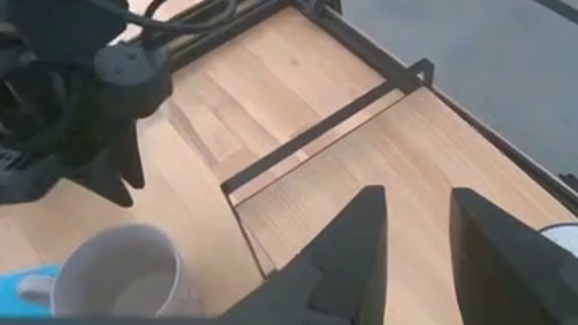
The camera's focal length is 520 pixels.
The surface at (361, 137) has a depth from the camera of 17 inches.
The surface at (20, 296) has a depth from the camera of 20 inches.
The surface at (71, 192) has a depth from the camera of 25 inches.
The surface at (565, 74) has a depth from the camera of 65 inches.
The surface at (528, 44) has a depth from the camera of 69 inches.
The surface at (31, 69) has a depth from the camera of 15 inches.
